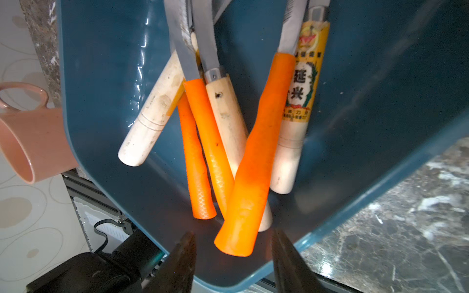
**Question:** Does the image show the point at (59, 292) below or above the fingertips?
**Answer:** Below

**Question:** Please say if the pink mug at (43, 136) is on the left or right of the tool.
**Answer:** Left

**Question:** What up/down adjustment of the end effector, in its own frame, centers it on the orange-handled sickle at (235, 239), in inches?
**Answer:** Down 1.1 in

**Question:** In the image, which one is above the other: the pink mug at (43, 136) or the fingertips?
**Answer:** The pink mug at (43, 136)

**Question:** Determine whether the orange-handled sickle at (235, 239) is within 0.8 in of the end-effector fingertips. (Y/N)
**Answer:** N

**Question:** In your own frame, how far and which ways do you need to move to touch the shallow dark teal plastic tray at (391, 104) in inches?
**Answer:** Right 3.8 in / up 2.5 in / forward 1.5 in

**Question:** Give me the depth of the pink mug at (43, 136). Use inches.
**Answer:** 8.2 in

